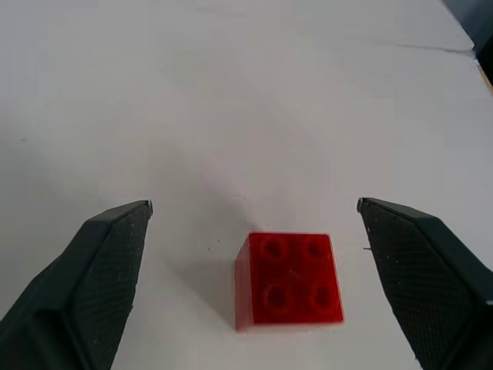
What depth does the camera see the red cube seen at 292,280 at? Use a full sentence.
The estimated depth of the red cube seen at 292,280 from the camera is 4.1 inches.
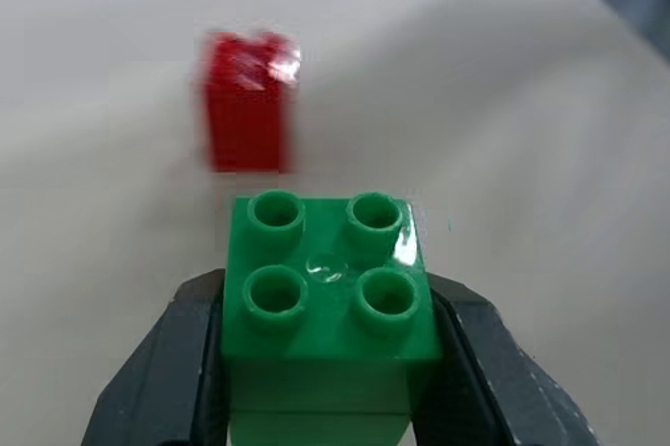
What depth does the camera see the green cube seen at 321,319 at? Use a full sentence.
The estimated depth of the green cube seen at 321,319 from the camera is 3.1 inches.
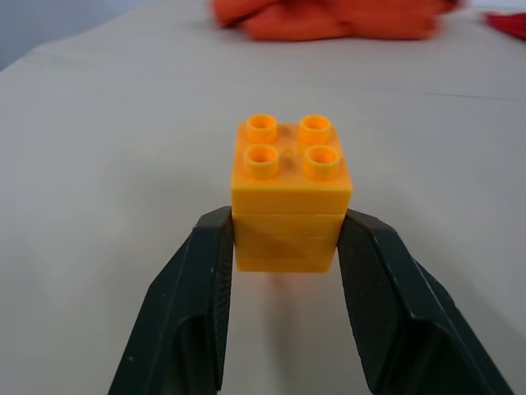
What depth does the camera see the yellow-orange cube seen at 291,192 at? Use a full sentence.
The estimated depth of the yellow-orange cube seen at 291,192 from the camera is 3.3 inches.
